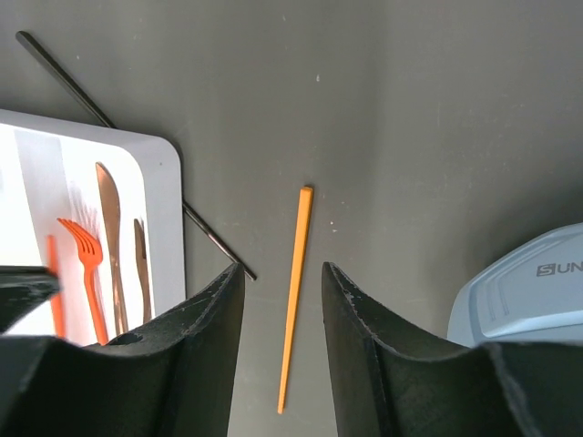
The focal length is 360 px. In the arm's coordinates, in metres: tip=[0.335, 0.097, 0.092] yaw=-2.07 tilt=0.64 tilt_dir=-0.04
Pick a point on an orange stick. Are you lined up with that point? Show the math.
Orange stick: pixel (306, 193)
Where the gripper would land if it went straight down: (322, 218)
Offset right in the picture ≈ -0.009 m
Offset up in the picture ≈ 0.017 m
Picture right, in the arm's axes = (cos(yaw), sin(yaw)) = (cos(-2.07), sin(-2.07)) = (-0.479, -0.878)
Picture up, in the arm's axes = (-sin(yaw), cos(yaw)) = (0.878, -0.479)
Move = offset right × picture right + offset up × picture up = -0.009 × (-0.479, -0.878) + 0.017 × (0.878, -0.479) = (0.019, 0.000) m
Target = tip + move = (0.335, 0.097) + (0.019, 0.000) = (0.354, 0.097) m
Length of the move = √(0.019² + 0.000²) = 0.019 m
Lined up (within 0.02 m)? 0.019 < 0.02, so yes
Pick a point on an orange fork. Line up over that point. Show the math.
Orange fork: pixel (89, 254)
Where the gripper would land if it went straight down: (322, 218)
Offset right in the picture ≈ -0.184 m
Offset up in the picture ≈ -0.047 m
Picture right, in the arm's axes = (cos(yaw), sin(yaw)) = (cos(-2.07), sin(-2.07)) = (-0.479, -0.878)
Picture up, in the arm's axes = (-sin(yaw), cos(yaw)) = (0.878, -0.479)
Move = offset right × picture right + offset up × picture up = -0.184 × (-0.479, -0.878) + (-0.047) × (0.878, -0.479) = (0.047, 0.184) m
Target = tip + move = (0.335, 0.097) + (0.047, 0.184) = (0.382, 0.281) m
Length of the move = √(0.047² + 0.184²) = 0.190 m
Lined up already (within 0.02 m)? 0.190 ≥ 0.02, so no
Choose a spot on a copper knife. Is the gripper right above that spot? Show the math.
Copper knife: pixel (107, 190)
Where the gripper would land if it went straight down: (322, 218)
Offset right in the picture ≈ -0.155 m
Offset up in the picture ≈ 0.007 m
Picture right, in the arm's axes = (cos(yaw), sin(yaw)) = (cos(-2.07), sin(-2.07)) = (-0.479, -0.878)
Picture up, in the arm's axes = (-sin(yaw), cos(yaw)) = (0.878, -0.479)
Move = offset right × picture right + offset up × picture up = -0.155 × (-0.479, -0.878) + 0.007 × (0.878, -0.479) = (0.080, 0.133) m
Target = tip + move = (0.335, 0.097) + (0.080, 0.133) = (0.415, 0.230) m
Length of the move = √(0.080² + 0.133²) = 0.155 m
Lined up (within 0.02 m)? 0.155 ≥ 0.02, so no
